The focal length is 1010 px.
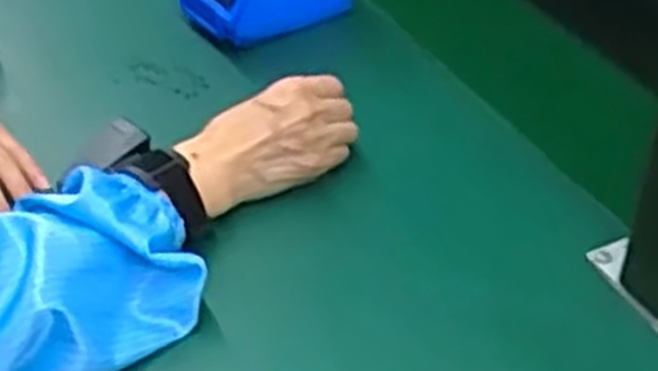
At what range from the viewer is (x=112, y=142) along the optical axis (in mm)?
652

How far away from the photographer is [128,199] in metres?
0.594

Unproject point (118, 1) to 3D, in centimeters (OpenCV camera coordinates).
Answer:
(-24.3, -21.2, 118.4)

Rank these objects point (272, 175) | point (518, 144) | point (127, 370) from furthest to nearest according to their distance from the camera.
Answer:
point (518, 144) → point (272, 175) → point (127, 370)

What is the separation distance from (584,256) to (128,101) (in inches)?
14.04

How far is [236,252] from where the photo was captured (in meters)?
0.652

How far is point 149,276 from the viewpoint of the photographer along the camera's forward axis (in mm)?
578

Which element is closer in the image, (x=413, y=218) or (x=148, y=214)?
(x=148, y=214)

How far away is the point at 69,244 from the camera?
0.558 metres

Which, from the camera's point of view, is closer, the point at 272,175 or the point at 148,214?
the point at 148,214

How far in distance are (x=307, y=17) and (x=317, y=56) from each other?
0.049 metres

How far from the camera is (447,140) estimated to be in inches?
29.00

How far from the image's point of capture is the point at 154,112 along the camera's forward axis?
2.516ft

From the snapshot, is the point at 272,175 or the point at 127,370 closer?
the point at 127,370

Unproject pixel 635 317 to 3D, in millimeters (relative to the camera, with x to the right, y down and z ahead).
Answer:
(184, 79, 602)

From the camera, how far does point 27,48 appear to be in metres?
1.175

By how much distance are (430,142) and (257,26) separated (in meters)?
0.172

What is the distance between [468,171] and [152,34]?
60.2 cm

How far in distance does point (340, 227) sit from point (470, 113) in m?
0.163

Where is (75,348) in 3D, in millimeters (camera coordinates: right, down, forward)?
(-134, 87, 536)

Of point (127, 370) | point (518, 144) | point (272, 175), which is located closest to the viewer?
point (127, 370)

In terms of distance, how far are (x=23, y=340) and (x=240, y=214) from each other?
0.182 metres

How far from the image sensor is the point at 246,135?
651mm
